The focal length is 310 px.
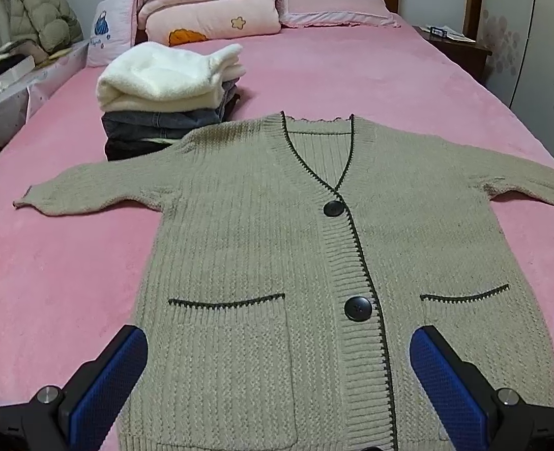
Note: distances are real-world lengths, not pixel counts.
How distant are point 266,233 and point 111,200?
0.27 m

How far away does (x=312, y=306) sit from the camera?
328 mm

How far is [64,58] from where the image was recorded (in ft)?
3.70

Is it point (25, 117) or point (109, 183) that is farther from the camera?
point (25, 117)

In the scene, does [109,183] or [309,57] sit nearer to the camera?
[109,183]

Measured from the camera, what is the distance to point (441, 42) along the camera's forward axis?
1.35 m

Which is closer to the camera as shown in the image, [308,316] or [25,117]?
[308,316]

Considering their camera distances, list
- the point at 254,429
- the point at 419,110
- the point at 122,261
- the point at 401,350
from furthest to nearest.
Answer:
the point at 419,110 → the point at 122,261 → the point at 401,350 → the point at 254,429

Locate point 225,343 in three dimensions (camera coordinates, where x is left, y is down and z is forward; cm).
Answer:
(5.3, 12.0, 30.3)

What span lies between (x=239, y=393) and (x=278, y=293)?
0.386 feet

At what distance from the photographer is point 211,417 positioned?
248 mm

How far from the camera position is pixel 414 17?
1586 millimetres

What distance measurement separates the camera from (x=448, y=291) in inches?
12.69

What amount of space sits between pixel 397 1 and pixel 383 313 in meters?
1.96

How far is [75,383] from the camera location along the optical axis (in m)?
0.07

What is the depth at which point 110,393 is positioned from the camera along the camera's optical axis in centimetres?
7.4

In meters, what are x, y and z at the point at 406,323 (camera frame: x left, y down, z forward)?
(-0.138, 0.103, 0.303)

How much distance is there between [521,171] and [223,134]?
60.1 cm

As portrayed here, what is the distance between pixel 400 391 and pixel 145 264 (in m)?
0.33

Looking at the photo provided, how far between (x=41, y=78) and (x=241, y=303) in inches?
54.74

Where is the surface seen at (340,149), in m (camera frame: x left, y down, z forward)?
(-0.114, -0.138, 0.550)

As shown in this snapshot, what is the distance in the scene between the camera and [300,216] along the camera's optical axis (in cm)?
43.2

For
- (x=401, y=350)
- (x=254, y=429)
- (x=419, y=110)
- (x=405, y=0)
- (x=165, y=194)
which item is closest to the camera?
(x=254, y=429)
